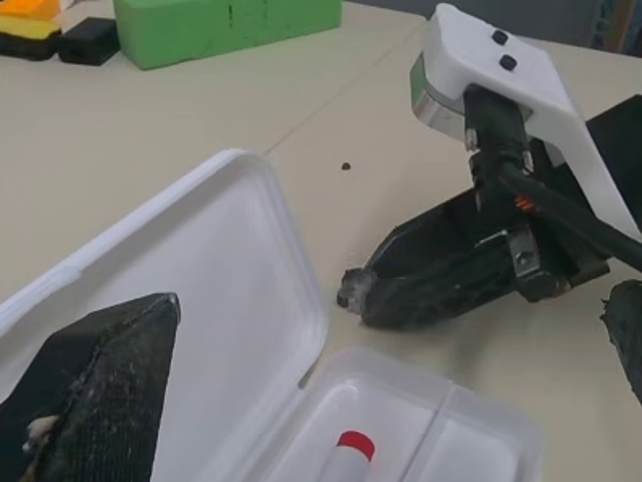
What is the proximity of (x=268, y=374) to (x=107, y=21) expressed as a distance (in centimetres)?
45.5

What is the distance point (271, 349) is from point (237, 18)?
40.6cm

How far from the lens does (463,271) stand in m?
0.236

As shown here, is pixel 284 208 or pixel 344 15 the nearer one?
pixel 284 208

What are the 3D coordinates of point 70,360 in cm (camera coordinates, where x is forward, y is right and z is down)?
(7.3, -2.8, 1.4)

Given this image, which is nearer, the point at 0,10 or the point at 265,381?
the point at 265,381

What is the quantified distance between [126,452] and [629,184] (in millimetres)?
198

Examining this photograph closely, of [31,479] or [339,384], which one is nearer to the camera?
[31,479]

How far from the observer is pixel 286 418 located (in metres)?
0.234

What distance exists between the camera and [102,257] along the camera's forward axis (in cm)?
16.9

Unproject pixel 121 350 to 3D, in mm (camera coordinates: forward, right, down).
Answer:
(79, -24, 14)

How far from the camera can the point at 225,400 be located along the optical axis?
0.216 meters

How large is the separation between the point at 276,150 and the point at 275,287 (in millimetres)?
201

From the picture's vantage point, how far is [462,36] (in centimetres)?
19.6

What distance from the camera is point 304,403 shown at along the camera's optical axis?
0.792ft

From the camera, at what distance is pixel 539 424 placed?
0.809 feet

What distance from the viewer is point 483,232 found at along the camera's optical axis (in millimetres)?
235

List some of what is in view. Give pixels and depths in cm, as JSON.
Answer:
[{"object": "lid", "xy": [233, 270], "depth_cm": 21.8}]
